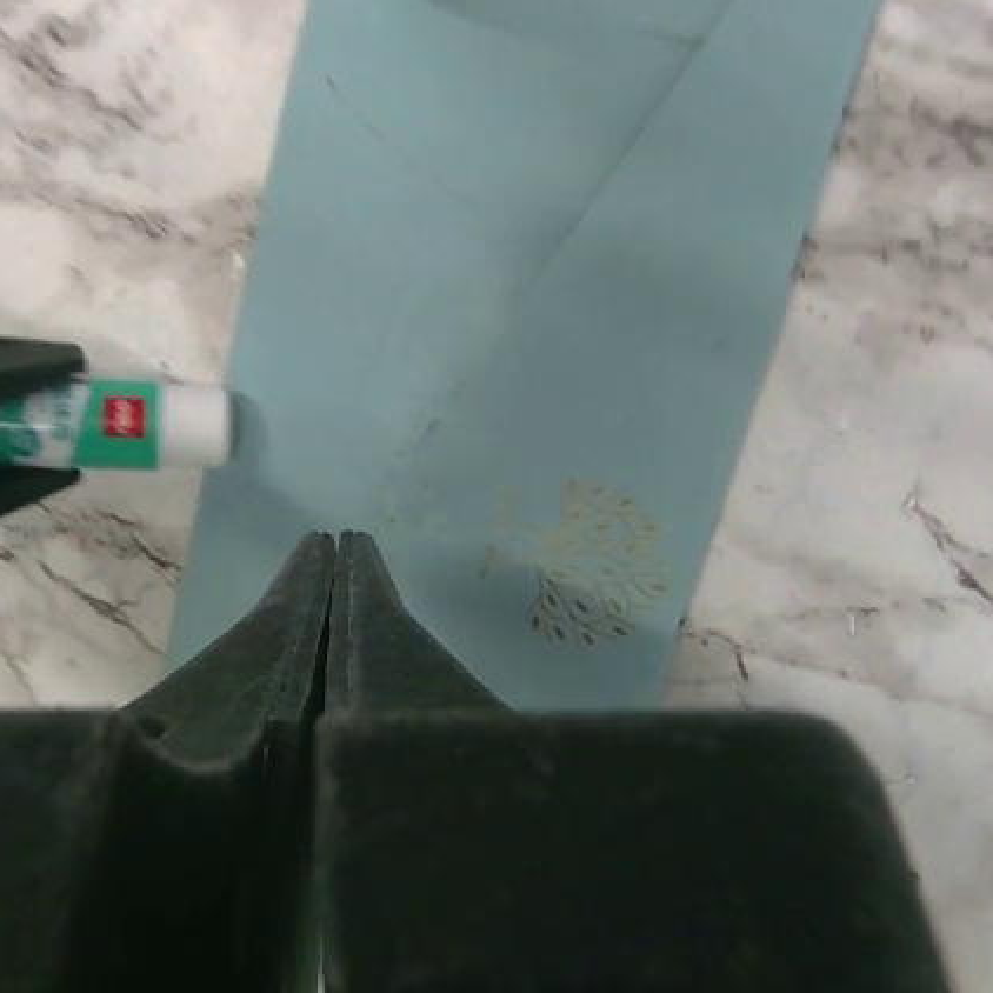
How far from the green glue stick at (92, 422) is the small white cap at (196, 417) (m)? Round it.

Estimated: 0.02 meters.

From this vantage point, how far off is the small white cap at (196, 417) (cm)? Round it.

About 19 centimeters.

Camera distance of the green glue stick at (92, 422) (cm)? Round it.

That's 19 centimeters.

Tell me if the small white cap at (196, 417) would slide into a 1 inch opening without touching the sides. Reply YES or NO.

YES

